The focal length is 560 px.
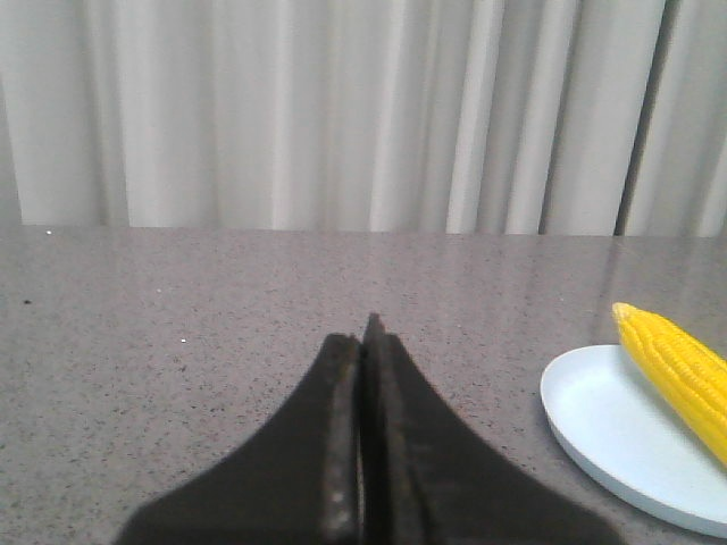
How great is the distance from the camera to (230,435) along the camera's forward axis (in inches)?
14.39

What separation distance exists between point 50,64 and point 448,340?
0.54m

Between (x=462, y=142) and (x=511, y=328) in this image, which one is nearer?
(x=511, y=328)

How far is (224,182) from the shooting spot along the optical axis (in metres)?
0.73

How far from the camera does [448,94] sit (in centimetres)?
71.1

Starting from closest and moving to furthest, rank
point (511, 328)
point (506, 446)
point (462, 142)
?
1. point (506, 446)
2. point (511, 328)
3. point (462, 142)

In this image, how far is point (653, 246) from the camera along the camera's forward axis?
764mm

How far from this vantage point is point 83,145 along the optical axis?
2.247 ft

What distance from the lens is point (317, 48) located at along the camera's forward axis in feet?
2.20

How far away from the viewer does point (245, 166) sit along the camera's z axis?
71.7cm

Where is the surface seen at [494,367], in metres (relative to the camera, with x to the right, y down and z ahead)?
(0.108, 0.099, 0.461)

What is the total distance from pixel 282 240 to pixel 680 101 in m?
0.56

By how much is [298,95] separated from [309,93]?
0.049ft

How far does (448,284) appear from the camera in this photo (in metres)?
0.61

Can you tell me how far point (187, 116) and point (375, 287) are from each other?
317 millimetres

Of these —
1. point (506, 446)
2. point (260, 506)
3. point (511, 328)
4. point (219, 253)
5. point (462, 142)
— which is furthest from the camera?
point (462, 142)

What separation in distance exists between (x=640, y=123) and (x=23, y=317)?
761mm

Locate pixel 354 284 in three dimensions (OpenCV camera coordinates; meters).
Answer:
(-0.010, 0.040, 0.597)

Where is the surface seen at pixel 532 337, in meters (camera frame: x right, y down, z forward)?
(0.153, 0.083, 0.509)

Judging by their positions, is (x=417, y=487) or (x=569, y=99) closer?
(x=417, y=487)

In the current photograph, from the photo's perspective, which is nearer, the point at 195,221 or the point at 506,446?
the point at 506,446

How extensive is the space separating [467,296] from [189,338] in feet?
0.92

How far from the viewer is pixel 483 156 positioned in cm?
73.8
